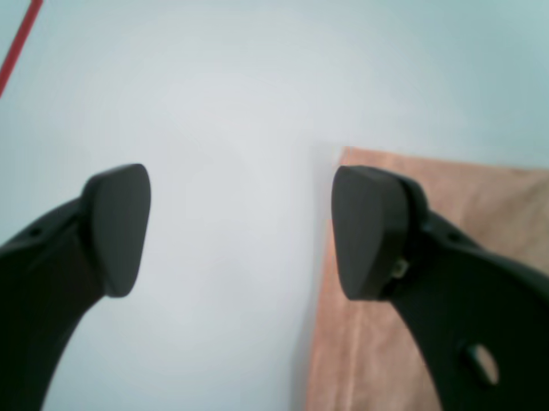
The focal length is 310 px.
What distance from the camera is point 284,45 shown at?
192mm

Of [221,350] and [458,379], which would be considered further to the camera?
[221,350]

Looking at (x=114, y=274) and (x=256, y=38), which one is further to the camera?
(x=256, y=38)

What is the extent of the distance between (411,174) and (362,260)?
9.4cm

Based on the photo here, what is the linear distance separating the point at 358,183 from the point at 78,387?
0.583ft

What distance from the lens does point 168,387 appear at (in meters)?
0.151

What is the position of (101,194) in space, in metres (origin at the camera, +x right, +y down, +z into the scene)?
(-0.045, -0.003, 0.076)

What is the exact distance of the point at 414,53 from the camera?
17.9 centimetres

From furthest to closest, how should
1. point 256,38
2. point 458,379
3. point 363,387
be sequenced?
point 256,38, point 363,387, point 458,379

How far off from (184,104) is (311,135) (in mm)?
83

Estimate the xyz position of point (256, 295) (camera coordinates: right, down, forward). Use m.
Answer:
(-0.009, 0.046, 0.157)

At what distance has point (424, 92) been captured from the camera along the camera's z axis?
0.173 m

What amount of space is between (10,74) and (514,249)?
327 millimetres

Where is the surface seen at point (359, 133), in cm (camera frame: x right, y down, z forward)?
(4.5, -3.8, 17.1)

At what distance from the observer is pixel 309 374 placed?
5.68 inches

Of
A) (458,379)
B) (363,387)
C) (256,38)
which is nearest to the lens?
(458,379)

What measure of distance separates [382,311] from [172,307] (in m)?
0.104

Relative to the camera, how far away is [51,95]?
203 millimetres

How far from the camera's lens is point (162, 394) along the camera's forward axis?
0.150m

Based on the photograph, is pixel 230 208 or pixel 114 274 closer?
pixel 114 274

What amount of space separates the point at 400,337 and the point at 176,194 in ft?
0.443

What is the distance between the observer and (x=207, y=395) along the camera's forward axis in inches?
5.82

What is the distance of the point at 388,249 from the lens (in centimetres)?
7.6
